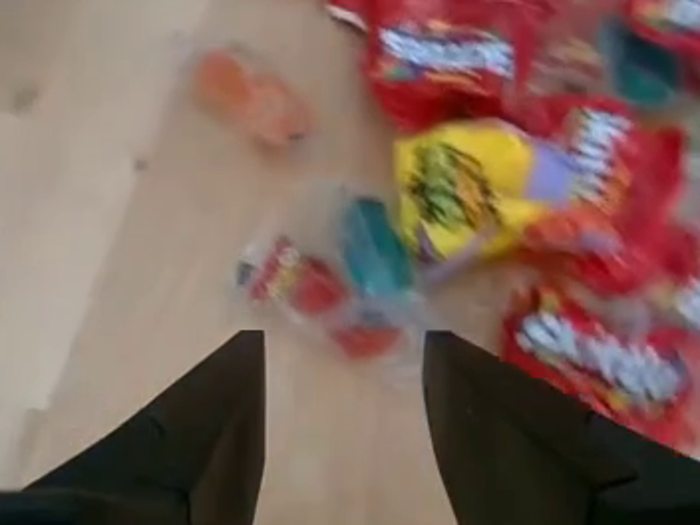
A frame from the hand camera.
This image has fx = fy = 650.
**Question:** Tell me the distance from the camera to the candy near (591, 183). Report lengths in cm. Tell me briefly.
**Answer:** Roughly 23.3 cm from the viewpoint.

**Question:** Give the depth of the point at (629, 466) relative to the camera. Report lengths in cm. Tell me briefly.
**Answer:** About 6.5 cm.

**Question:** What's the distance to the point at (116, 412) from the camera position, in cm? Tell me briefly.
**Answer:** 20.1 cm from the camera.

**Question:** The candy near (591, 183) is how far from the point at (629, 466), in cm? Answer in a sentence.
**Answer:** I'd say 18.3 cm.

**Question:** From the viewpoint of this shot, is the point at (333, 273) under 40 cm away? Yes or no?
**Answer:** Yes.

